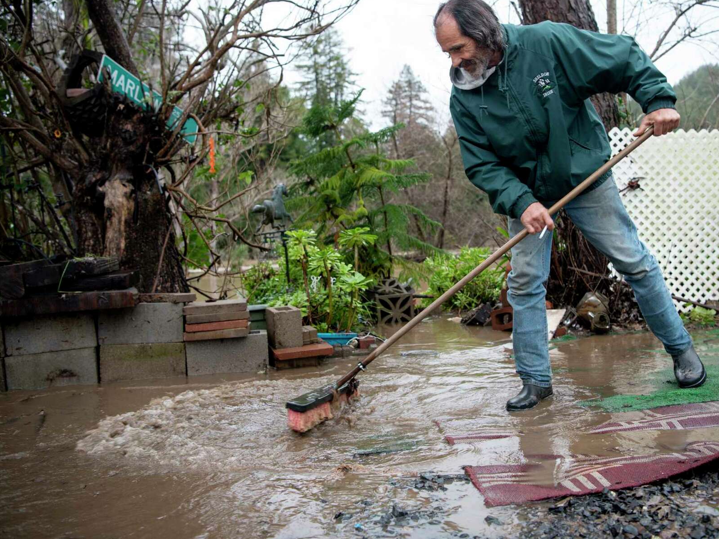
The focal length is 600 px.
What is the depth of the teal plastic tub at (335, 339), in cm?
530.9
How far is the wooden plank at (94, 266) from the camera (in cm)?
409.8
